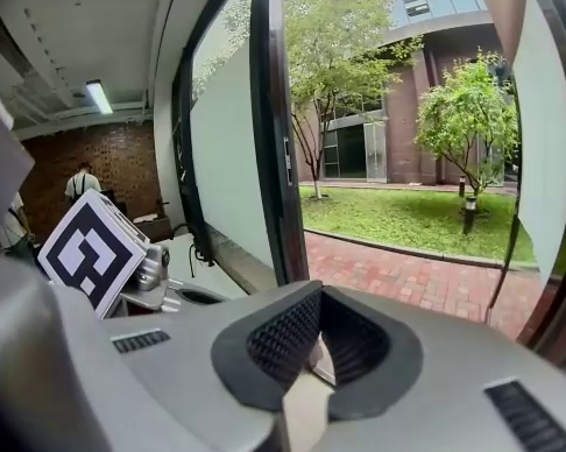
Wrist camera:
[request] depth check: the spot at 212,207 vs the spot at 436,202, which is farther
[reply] The spot at 436,202
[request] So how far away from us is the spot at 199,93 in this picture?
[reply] 1.19 metres
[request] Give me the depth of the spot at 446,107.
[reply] 1.66 metres
